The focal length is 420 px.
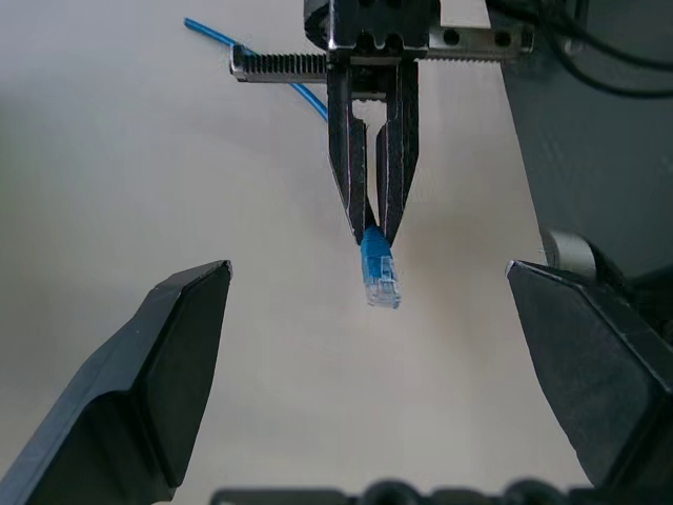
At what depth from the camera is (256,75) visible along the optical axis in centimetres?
16.5

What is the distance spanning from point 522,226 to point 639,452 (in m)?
0.17

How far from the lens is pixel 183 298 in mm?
76

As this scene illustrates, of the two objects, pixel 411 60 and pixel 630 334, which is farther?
pixel 411 60

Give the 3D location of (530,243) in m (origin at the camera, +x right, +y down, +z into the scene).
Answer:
(0.098, -0.005, 0.210)

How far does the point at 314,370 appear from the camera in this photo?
165mm

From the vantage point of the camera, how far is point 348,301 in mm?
181

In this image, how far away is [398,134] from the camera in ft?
0.51

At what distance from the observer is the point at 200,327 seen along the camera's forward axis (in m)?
0.08

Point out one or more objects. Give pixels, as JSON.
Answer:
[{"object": "cable", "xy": [378, 275]}]

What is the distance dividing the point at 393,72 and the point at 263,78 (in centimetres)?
5.2

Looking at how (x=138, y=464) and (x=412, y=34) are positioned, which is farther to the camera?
(x=412, y=34)

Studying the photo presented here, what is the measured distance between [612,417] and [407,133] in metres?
0.12

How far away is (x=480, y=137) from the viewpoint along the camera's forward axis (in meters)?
0.24

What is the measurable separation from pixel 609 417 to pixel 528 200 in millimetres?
180

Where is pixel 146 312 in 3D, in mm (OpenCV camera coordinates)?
(-33, 10, 71)

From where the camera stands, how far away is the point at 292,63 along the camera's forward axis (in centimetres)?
16.3

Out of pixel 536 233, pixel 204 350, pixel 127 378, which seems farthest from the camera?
pixel 536 233
